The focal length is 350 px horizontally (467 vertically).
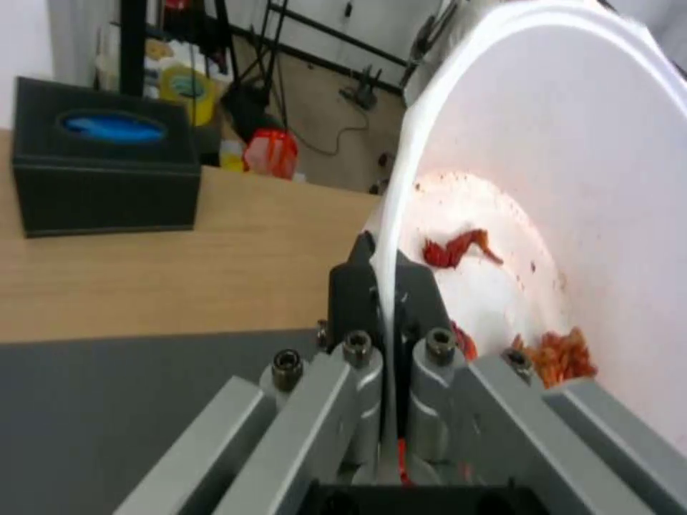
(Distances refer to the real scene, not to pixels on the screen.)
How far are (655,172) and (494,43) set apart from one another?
119 mm

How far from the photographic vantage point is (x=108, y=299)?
0.46 m

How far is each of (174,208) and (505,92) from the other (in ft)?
1.55

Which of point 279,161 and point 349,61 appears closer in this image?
point 279,161

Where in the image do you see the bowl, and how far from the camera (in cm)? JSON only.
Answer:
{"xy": [559, 179], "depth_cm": 21.0}

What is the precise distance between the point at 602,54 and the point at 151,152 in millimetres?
498

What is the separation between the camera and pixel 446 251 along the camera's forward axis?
0.21 m

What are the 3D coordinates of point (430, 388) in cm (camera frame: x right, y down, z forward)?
(2.3, 2.6, 9.4)

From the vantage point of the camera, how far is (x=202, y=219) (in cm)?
58.5

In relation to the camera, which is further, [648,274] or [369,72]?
[369,72]

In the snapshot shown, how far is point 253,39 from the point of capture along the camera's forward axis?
2707 millimetres

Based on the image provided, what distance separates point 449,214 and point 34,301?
1.650ft

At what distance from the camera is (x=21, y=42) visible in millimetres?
439

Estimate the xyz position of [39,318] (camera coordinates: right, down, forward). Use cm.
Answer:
(-37.6, 5.3, 42.1)

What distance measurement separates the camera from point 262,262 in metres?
0.60

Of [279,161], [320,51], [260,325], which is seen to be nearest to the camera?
[260,325]

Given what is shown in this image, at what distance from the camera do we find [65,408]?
0.38 metres

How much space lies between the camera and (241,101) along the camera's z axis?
2.02 m
